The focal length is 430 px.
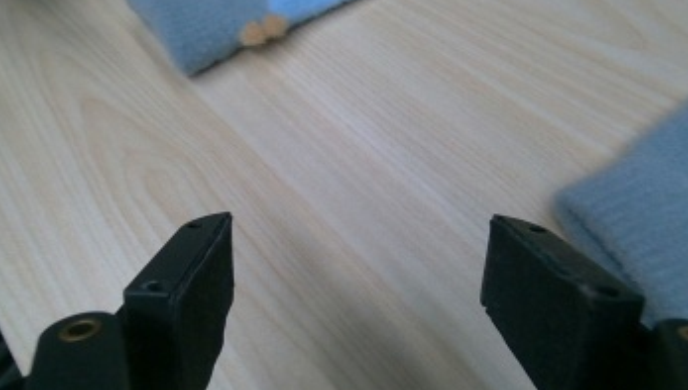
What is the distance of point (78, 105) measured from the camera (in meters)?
0.178

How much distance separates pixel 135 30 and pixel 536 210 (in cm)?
18.4

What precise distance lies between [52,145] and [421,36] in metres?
0.157

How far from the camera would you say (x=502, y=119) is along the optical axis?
0.157 m

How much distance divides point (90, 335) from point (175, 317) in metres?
0.012

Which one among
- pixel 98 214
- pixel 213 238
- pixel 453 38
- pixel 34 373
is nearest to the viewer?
pixel 34 373

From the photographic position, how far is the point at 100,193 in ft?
0.519

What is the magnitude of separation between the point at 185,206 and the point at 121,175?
0.031 m

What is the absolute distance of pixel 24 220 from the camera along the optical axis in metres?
0.155

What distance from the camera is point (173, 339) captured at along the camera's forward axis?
0.203 ft

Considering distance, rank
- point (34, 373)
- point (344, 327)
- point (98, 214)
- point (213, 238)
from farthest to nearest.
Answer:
point (98, 214), point (344, 327), point (213, 238), point (34, 373)

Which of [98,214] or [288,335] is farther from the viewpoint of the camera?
[98,214]

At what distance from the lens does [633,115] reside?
154mm

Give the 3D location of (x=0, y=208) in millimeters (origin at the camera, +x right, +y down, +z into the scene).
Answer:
(-134, 5, 159)

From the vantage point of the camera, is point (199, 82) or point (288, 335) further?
point (199, 82)

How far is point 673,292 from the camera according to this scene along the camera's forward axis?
11.6cm

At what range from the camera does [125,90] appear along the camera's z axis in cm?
17.9

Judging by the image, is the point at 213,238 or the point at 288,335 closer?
the point at 213,238

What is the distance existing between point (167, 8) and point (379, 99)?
0.094 meters

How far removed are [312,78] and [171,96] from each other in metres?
0.059

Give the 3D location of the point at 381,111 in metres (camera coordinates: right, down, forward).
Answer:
(0.014, -0.031, 0.163)

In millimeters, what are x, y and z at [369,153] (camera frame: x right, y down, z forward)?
(9, -15, 156)

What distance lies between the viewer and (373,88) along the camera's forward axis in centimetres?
16.8
